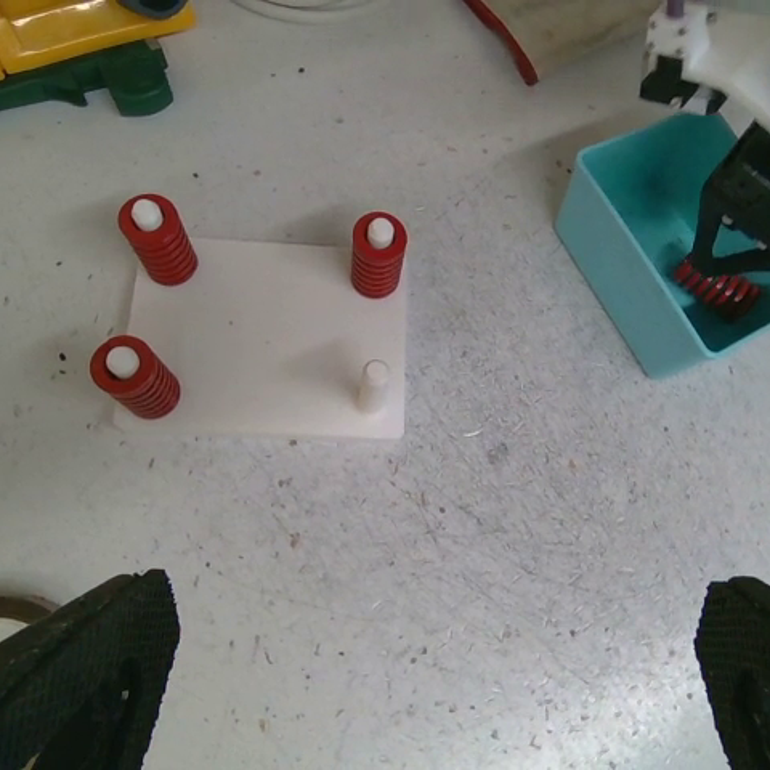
The blue bin at (652, 161) — how far ahead of the fingertips along the approach axis? Give it in mm. 375 mm from the fingertips.
The white base plate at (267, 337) — how far ahead of the fingertips along the approach axis? Give it in mm. 270 mm from the fingertips.
For the fingers to point straight at the blue bin at (652, 161), how much horizontal and vertical travel is needed? Give it in mm. 138 mm to the right and 32 mm up, roughly.
Give the horizontal offset in the image from the fingertips to the white base plate. Give it in mm. I'd say 105 mm to the left.
